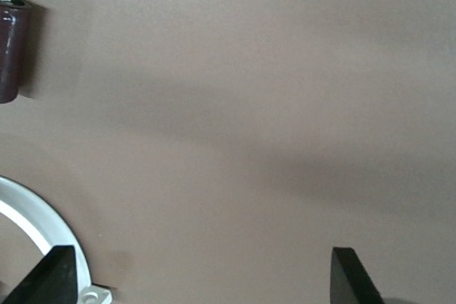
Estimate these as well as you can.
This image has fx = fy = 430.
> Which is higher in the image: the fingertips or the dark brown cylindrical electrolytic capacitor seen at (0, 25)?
the dark brown cylindrical electrolytic capacitor seen at (0, 25)
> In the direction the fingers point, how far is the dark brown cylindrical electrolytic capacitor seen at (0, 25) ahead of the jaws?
3.6 in
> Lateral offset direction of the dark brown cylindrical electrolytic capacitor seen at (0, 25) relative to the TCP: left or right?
left
